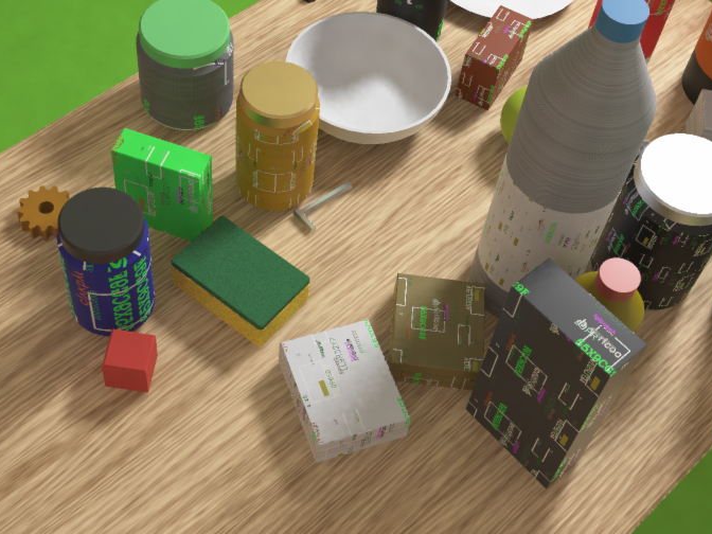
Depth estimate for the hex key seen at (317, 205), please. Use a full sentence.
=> Measured from the camera, the hex key seen at (317, 205) is 99.6 cm away.
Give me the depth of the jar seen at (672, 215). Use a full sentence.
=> The distance from the camera to the jar seen at (672, 215) is 87.0 cm.
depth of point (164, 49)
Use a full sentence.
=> Seen from the camera, point (164, 49) lies at a depth of 96.2 cm.
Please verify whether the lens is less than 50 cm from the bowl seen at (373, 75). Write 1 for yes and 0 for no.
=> 0
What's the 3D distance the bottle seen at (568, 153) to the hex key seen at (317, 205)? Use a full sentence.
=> Going straight from the bottle seen at (568, 153) to the hex key seen at (317, 205) covers 28.3 cm.
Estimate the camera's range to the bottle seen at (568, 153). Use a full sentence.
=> From where the picture was taken, the bottle seen at (568, 153) is about 77.5 cm away.
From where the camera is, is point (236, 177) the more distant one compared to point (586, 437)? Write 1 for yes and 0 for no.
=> 1
